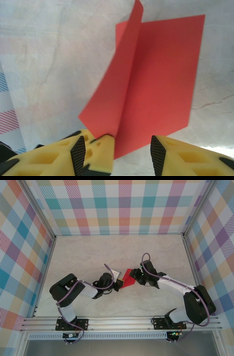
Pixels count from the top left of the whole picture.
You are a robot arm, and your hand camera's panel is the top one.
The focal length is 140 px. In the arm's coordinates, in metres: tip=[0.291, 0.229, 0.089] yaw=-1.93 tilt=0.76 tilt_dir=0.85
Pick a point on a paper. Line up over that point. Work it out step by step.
Paper: at (161, 73)
Where the gripper would land: (166, 110)
Offset right in the picture ≈ -0.007 m
Offset up in the picture ≈ 0.038 m
Picture right, in the arm's axes = (cos(yaw), sin(yaw)) = (cos(-1.93), sin(-1.93)) = (-0.352, -0.936)
Picture up, in the arm's axes = (-sin(yaw), cos(yaw)) = (0.936, -0.352)
Move = offset right × picture right + offset up × picture up = -0.007 × (-0.352, -0.936) + 0.038 × (0.936, -0.352) = (0.038, -0.007) m
Goal = tip + move = (0.291, 0.229) + (0.038, -0.007) = (0.329, 0.222) m
Length of the move = √(0.038² + (-0.007)²) = 0.039 m
Lined up already (within 0.02 m)? 0.039 ≥ 0.02, so no
